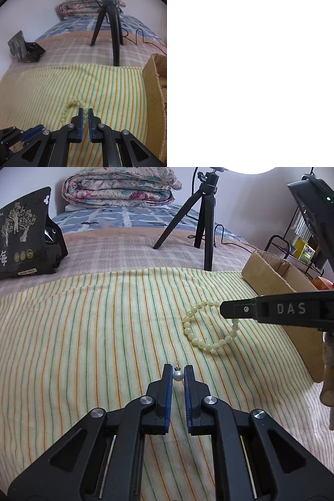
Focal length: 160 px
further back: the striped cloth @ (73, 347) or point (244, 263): point (244, 263)
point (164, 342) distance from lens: 6.1 inches
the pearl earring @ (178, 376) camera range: 4.9 inches
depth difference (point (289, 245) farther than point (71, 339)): 39.2 inches
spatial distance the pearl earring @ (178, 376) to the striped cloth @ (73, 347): 4.0 inches
